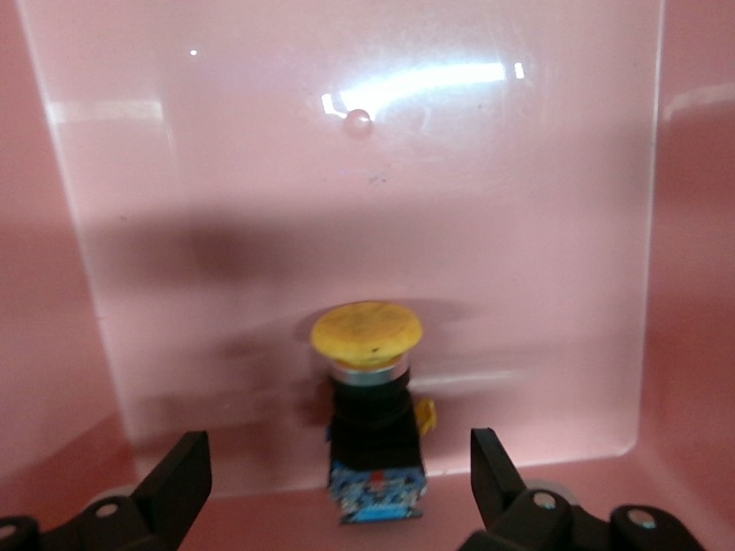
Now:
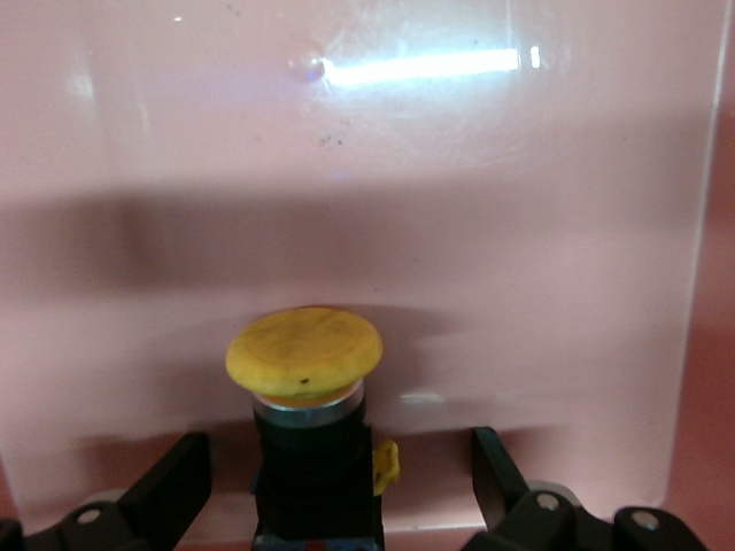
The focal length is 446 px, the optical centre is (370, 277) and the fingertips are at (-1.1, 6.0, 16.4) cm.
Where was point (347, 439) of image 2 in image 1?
[399, 394]
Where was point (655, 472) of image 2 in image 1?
[627, 421]
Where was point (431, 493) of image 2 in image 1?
[457, 442]
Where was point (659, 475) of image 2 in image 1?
[630, 423]
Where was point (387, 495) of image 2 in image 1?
[427, 439]
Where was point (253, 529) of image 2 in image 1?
[325, 474]
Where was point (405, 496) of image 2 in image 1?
[439, 443]
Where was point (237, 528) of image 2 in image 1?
[313, 474]
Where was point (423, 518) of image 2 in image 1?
[452, 462]
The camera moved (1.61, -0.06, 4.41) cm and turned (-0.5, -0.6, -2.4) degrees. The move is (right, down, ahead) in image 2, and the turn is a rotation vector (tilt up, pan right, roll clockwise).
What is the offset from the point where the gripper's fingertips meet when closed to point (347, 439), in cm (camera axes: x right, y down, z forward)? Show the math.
Match in image 1: (399, 394)
Lens distortion: small
With the camera's turn undone = (399, 394) rotated by (0.5, 0.6, 2.4) degrees = (399, 391)
Disparity in x = 399 − 347 = 52 px
Pixels from centre = 399 − 370 = 29 px
Depth = (focal length × move right − pixels from centre × move ahead) ÷ disparity = (446 × 1.61 − 29 × 4.41) ÷ 52 = (718.06 − 127.89) ÷ 52 = 590.17 ÷ 52 = 11.3 cm
Right of the camera = (x − centre x) × depth ÷ focal length = (347 − 370) × 11.3 ÷ 446 = -0.6 cm
Down from the camera = (y − centre y) × depth ÷ focal length = (439 − 277) × 11.3 ÷ 446 = 4.1 cm
Offset = (right, down, depth) − fingertips = (-0.6, 4.1, 11.3) − (-1.1, 6.0, 16.4) = (0.5, -1.9, -5.1) cm
Between the fingers? no
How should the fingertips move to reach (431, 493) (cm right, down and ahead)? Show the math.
Match in image 1: (457, 442)
Lens distortion: small
With the camera's turn undone = (457, 442) rotated by (0.5, 0.6, 2.4) degrees = (455, 442)
Disparity in y = 442 − 493 = -51 px
Pixels from centre = 442 − 277 = 165 px
Depth = (focal length × move down − pixels from centre × move ahead) ÷ disparity = (446 × (-0.06) − 165 × 4.41) ÷ (-51) = (-26.76 − 727.65) ÷ (-51) = -754.41 ÷ (-51) = 14.8 cm
Right of the camera = (x − centre x) × depth ÷ focal length = (431 − 370) × 14.8 ÷ 446 = 2.0 cm
Down from the camera = (y − centre y) × depth ÷ focal length = (493 − 277) × 14.8 ÷ 446 = 7.2 cm
Offset = (right, down, depth) − fingertips = (2.0, 7.2, 14.8) − (-1.1, 6.0, 16.4) = (3.1, 1.2, -1.6) cm
Between the fingers? maybe
